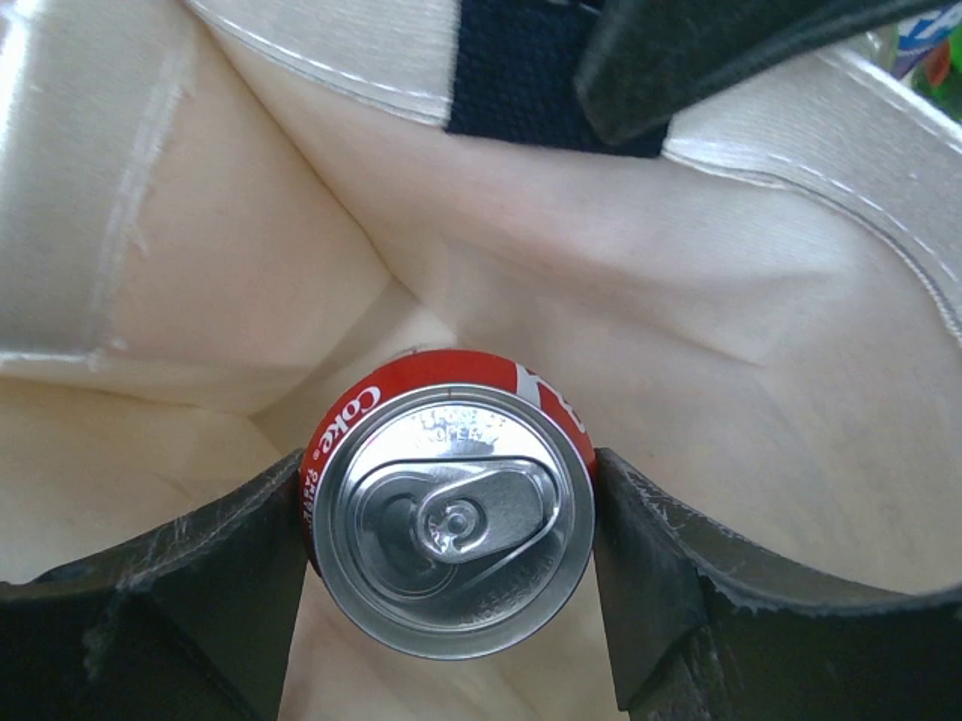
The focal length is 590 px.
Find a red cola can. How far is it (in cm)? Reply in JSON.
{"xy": [448, 466], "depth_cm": 11.1}
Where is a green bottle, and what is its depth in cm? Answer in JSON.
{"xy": [937, 78], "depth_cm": 33.0}
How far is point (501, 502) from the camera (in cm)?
11.2
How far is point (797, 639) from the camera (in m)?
0.05
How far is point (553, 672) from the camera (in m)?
0.30
